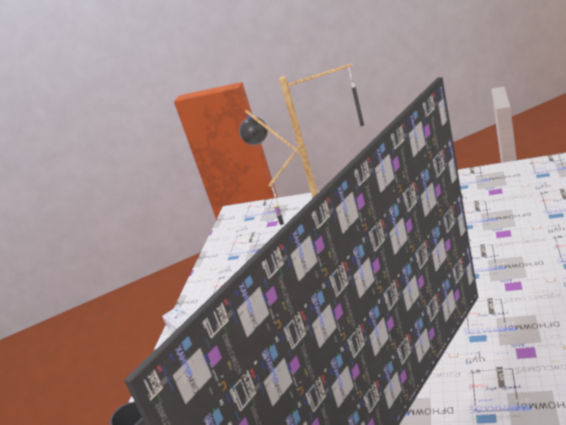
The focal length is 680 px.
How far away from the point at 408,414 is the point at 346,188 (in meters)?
0.51

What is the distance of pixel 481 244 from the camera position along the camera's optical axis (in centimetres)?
147.2

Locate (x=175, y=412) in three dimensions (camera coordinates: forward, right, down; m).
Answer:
(0.591, -0.093, 0.174)

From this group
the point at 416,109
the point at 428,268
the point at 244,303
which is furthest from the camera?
the point at 428,268

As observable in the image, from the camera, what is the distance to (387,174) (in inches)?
33.47

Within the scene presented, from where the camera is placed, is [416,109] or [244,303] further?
[416,109]

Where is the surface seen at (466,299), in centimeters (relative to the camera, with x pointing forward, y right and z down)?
(108.2, 28.7, 13.7)

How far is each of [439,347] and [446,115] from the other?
340mm

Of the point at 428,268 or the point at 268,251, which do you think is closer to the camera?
the point at 268,251

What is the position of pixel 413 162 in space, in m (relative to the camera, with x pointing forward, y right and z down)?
(0.901, 0.170, -0.066)

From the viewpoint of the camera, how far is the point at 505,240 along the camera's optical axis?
1.46 m

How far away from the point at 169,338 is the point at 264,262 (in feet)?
0.43

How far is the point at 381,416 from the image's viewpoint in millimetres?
892

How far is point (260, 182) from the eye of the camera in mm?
2557

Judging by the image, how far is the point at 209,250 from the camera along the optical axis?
175.9 centimetres

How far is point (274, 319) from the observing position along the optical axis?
2.269 ft

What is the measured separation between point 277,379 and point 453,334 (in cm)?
44.1

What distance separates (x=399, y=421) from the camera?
937 mm

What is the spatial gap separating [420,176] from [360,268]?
0.588ft

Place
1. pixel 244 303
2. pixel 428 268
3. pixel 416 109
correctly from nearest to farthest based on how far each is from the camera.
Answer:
pixel 244 303
pixel 416 109
pixel 428 268

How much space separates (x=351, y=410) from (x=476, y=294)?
380 millimetres

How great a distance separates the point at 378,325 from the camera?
0.86 metres
